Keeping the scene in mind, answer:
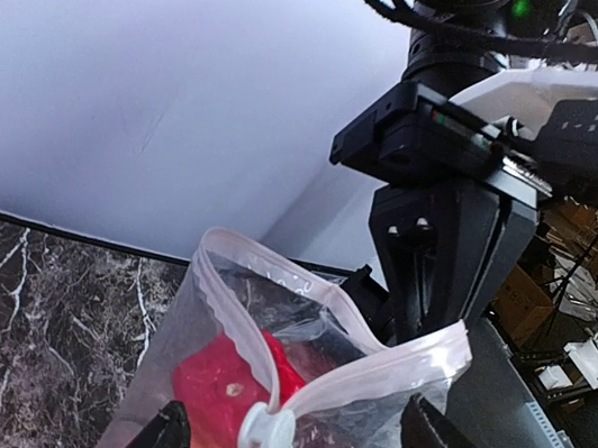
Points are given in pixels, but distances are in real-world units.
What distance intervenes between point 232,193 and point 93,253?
0.763 feet

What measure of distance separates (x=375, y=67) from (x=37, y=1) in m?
0.494

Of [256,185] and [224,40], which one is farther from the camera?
[256,185]

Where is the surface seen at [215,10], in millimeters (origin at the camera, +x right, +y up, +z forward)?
(-107, 275, 438)

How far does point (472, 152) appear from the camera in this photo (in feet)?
0.421

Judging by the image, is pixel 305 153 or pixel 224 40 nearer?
pixel 224 40

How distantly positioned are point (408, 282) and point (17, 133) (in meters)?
0.558

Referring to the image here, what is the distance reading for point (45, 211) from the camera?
1.726 feet

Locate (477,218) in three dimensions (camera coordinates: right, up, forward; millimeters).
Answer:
(64, 2, 128)

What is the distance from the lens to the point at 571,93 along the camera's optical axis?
8.8cm

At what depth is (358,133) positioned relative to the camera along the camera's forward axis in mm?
153

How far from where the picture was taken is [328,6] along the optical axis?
47.6cm

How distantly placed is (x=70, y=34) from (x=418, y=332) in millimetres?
514

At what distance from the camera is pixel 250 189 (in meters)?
0.605

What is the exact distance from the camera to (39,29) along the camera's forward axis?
14.92 inches

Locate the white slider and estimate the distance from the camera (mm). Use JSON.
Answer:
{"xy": [259, 431], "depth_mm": 87}

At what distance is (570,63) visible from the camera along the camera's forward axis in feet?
0.297

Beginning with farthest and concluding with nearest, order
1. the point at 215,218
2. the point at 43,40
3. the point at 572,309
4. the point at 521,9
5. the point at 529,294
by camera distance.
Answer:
the point at 572,309
the point at 529,294
the point at 215,218
the point at 43,40
the point at 521,9
